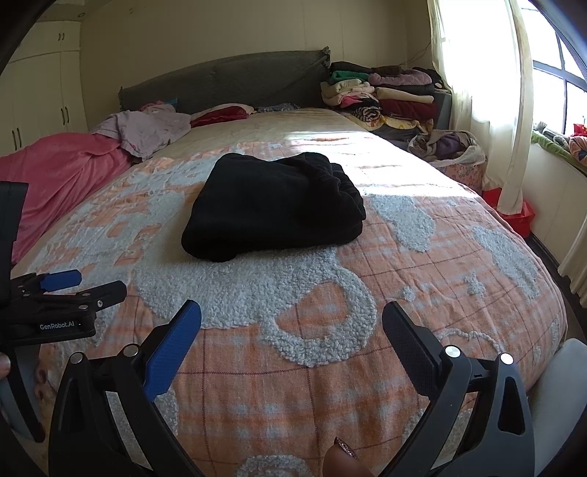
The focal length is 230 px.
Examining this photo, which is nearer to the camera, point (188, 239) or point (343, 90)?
point (188, 239)

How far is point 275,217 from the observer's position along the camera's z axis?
0.23 meters

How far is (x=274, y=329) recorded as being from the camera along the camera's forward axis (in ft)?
0.57

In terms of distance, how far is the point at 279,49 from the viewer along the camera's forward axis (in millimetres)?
1644

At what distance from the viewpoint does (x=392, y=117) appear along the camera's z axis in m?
1.40

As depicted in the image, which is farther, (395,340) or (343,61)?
(343,61)

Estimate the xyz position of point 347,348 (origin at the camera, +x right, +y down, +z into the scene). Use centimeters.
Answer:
(4.3, 8.3, 15.6)

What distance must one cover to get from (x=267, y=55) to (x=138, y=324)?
92.11 inches

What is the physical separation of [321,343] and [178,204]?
0.34m

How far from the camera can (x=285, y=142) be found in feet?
2.24

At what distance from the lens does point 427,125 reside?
138.5 centimetres

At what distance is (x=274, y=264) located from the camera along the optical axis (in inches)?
9.01

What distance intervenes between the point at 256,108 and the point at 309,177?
1.78 metres

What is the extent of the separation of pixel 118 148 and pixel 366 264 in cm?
103.4

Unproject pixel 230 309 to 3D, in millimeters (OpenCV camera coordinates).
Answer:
(-54, 61, 187)

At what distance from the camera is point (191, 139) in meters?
0.98

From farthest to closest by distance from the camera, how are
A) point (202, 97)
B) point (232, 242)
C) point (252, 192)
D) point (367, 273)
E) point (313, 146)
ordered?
point (202, 97), point (313, 146), point (252, 192), point (232, 242), point (367, 273)

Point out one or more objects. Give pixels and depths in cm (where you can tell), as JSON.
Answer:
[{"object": "red box", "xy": [520, 225]}, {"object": "pink blanket", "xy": [55, 176]}, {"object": "grey headboard", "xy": [228, 81], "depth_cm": 163.9}, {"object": "curtain", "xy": [488, 92]}, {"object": "crumpled lilac cloth", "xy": [147, 128], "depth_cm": 88.3}]
